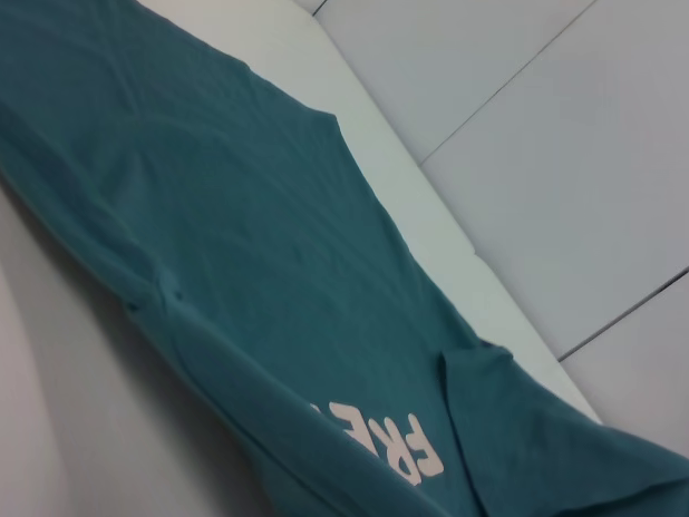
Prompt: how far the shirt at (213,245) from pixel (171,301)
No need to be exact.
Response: That's roughly 10 cm.

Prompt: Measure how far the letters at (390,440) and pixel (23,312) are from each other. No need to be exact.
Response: Best guess: 26 cm.

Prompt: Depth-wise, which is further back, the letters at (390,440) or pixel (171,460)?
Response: The letters at (390,440), it's more distant.

